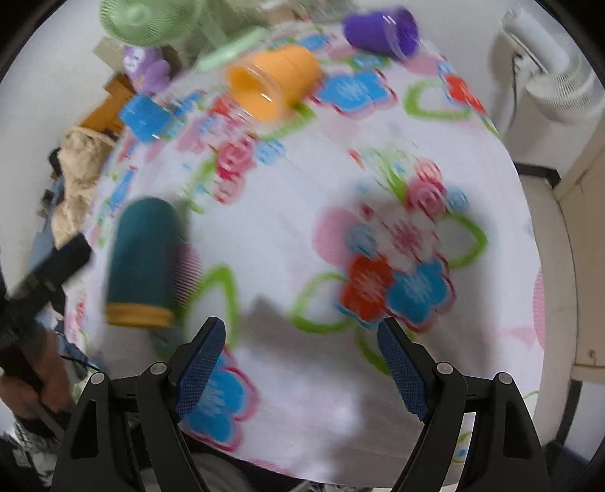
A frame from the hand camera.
**Question:** I want to know how far the teal cup at <142, 261> is from the camera. Answer in cm.
**Answer:** 15.3

**Question:** quick q: the point at <479, 332> under 20 cm from the cam? Write 1 for yes and 0 for no.
**Answer:** 1

**Question:** quick check: the point at <399, 361> or the point at <256, 400> closer to cam?
**Answer:** point at <399, 361>

**Question:** Please report the distance between the lens and the point at <212, 328>. Answer in cm.
**Answer:** 10.1

**Question:** Find the real distance, not the image one, between the point at <180, 206> and the point at <397, 263>. Answer in cm.
**Answer:** 20.4

**Question:** What's the depth of the point at <180, 206> in this frame? Answer in cm.
**Answer:** 21.0

